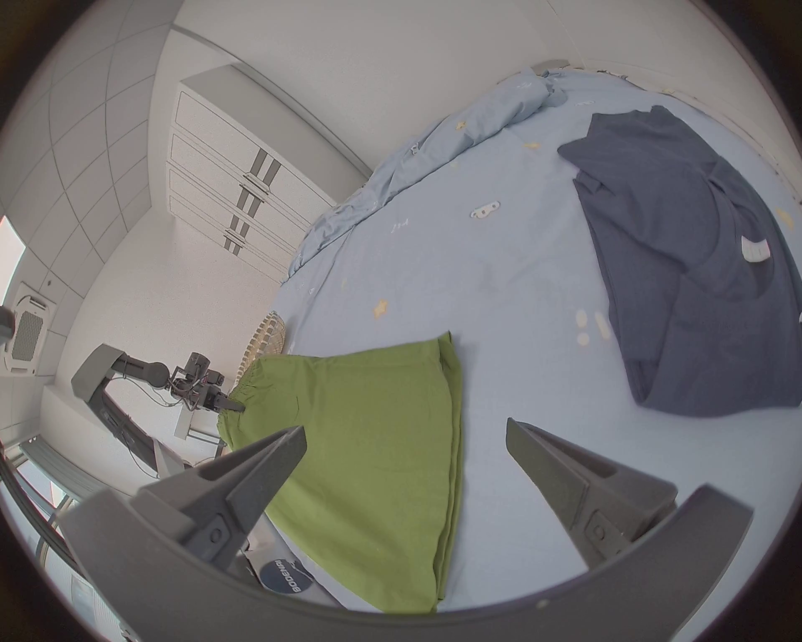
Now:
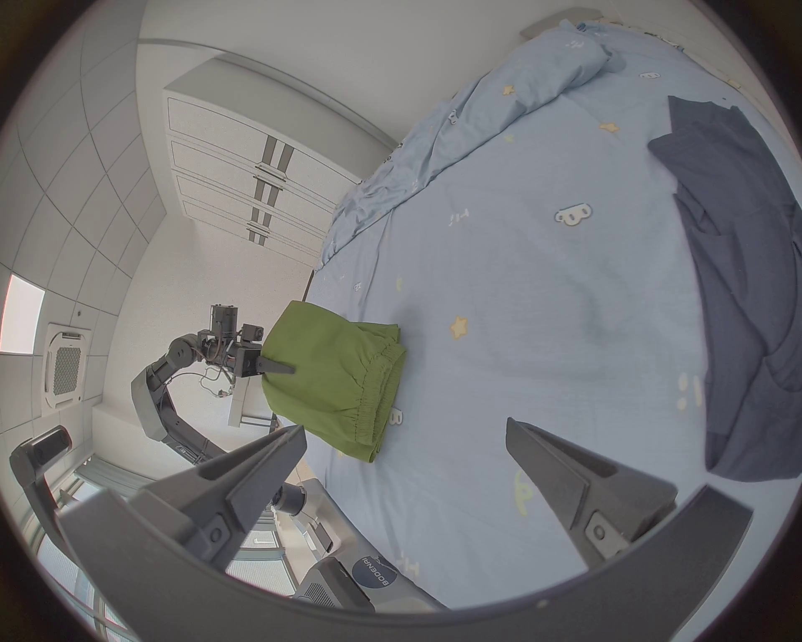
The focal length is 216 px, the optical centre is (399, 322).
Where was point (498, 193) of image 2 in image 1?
[433, 205]
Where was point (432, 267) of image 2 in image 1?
[371, 265]
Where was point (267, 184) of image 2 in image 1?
[251, 195]
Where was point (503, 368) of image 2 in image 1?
[408, 334]
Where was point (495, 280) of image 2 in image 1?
[415, 267]
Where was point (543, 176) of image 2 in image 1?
[469, 188]
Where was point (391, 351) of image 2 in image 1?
moved
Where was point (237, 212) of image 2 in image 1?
[218, 217]
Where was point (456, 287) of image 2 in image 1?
[385, 277]
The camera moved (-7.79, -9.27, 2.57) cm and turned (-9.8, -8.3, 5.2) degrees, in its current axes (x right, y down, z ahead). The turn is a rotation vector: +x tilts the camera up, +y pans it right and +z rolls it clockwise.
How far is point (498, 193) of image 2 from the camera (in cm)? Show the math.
In image 1: (433, 205)
Lens distortion: too large to triangulate
Depth: about 34.4 cm
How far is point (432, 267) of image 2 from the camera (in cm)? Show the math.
In image 1: (371, 265)
Lens distortion: small
Without the rotation = (371, 265) rotated by (9.8, 8.3, -5.2) degrees = (395, 226)
Parallax in y = 226 - 267 = -41 px
Pixels from centre = 226 - 322 = -96 px
Depth = (focal length * move down - pixels from centre * move ahead) / parallax = (216 * (-9.27) - (-96) * 2.57) / (-41) = (-2002.32 - (-246.72)) / (-41) = -1755.6 / (-41) = 42.8 cm
